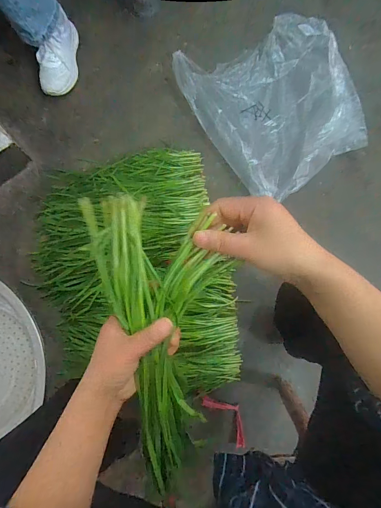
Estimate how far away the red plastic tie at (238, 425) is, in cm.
74.0
